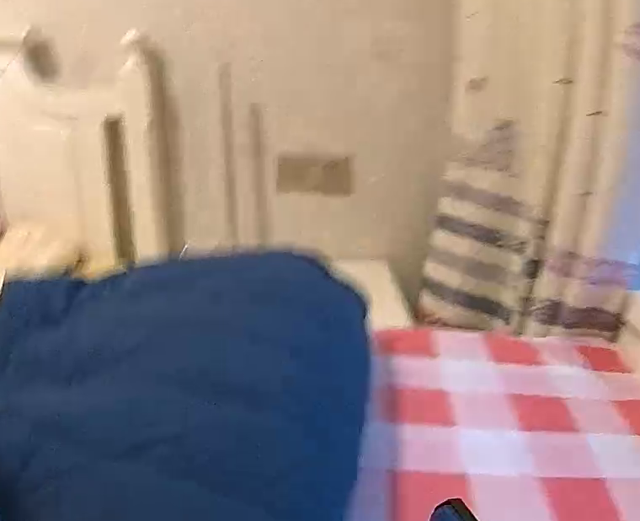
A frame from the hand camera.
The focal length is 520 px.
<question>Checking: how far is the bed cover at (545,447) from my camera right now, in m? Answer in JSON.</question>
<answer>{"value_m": 0.365}</answer>
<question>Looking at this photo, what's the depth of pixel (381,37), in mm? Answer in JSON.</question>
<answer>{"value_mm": 1123}</answer>
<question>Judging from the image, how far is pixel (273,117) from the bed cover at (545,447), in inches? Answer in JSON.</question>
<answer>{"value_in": 38.5}</answer>
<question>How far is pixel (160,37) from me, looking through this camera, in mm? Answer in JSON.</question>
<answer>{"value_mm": 1115}</answer>
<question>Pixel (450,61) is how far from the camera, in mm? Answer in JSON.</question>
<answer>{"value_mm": 1134}</answer>
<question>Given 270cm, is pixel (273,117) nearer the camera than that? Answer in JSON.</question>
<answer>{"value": true}</answer>
